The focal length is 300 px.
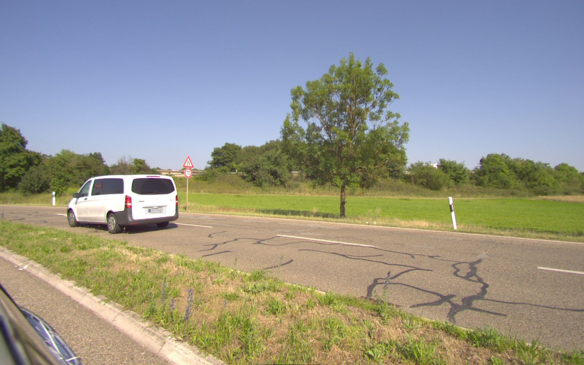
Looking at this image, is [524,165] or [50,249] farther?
[524,165]

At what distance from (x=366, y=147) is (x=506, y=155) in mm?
76672

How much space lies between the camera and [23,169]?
35787 mm

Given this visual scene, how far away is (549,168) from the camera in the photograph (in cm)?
7669

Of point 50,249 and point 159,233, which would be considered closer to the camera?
point 50,249

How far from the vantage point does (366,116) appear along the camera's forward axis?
13.3 m

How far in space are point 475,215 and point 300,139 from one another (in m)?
15.3

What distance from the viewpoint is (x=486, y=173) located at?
67443 millimetres

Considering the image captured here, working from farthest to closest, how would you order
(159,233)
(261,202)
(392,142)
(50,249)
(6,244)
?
(261,202) → (392,142) → (159,233) → (6,244) → (50,249)

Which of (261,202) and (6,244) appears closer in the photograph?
(6,244)

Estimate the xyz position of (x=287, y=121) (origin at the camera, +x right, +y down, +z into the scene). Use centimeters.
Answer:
(1, -277, 1434)

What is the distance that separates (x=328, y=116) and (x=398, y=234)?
797 centimetres

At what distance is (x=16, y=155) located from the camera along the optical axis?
3594 cm

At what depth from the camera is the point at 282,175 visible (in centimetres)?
5984

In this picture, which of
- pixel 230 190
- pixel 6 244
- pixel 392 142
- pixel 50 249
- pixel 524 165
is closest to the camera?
pixel 50 249

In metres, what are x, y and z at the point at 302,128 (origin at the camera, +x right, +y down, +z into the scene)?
(0.75, -2.51, 14.79)

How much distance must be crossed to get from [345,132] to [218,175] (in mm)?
54589

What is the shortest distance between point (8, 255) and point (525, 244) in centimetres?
1155

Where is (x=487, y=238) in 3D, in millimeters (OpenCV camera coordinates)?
(5187, 1440, 7890)

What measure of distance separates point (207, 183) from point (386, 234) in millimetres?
57940

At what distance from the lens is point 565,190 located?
64888 mm

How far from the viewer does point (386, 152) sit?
13686 millimetres

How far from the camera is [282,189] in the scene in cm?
5770
